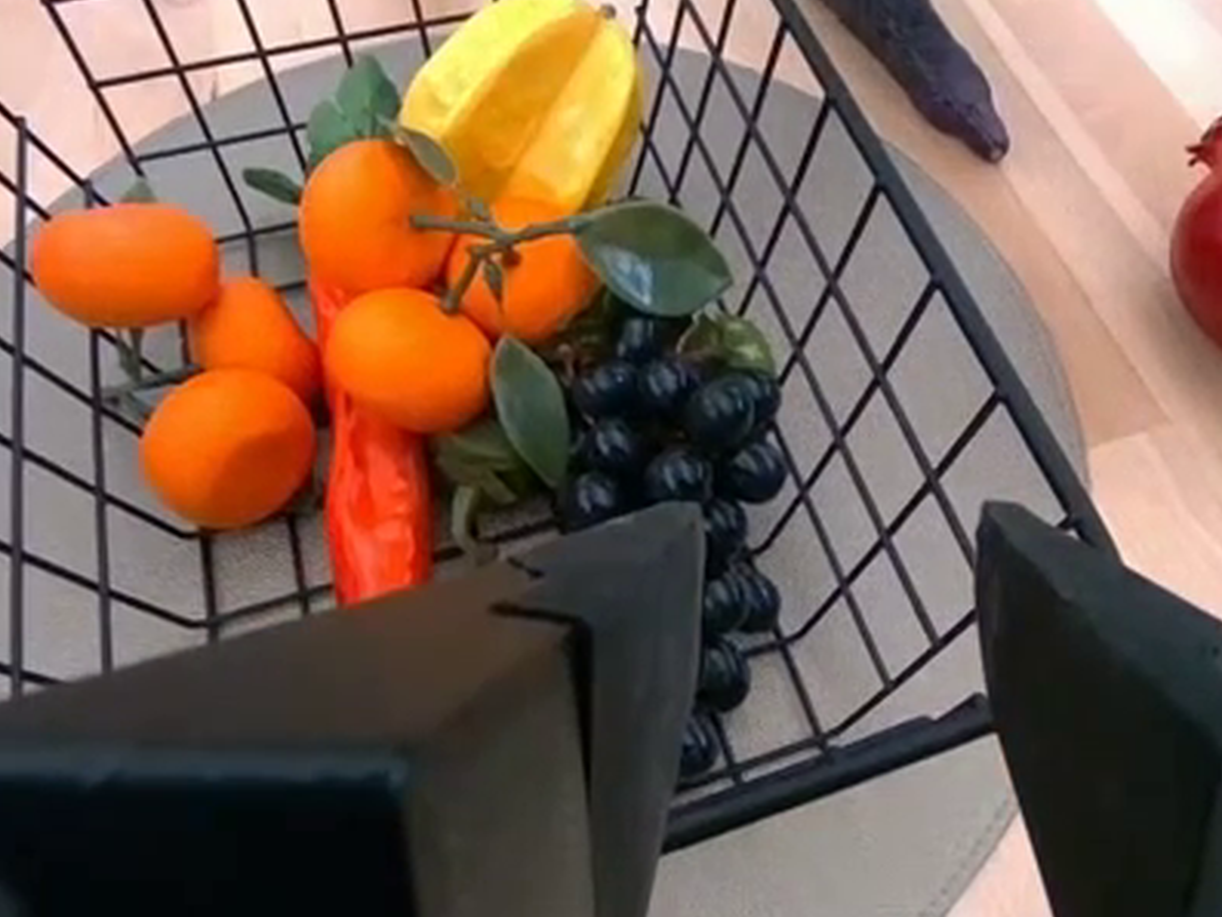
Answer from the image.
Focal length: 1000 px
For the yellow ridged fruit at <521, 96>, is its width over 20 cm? no
